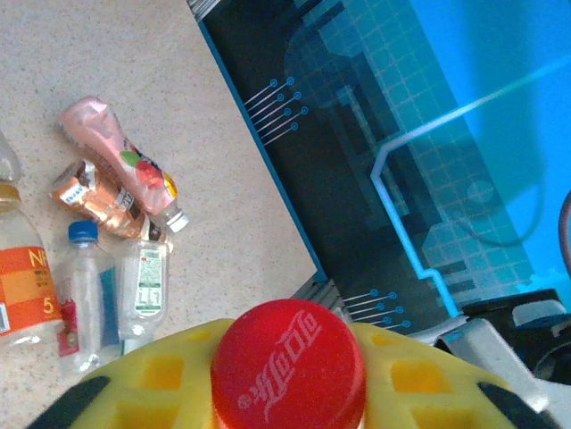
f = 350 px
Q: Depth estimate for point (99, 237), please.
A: 444 mm
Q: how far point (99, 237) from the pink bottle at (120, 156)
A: 107 mm
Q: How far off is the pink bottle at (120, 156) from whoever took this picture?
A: 443 mm
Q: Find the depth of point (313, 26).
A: 717 mm
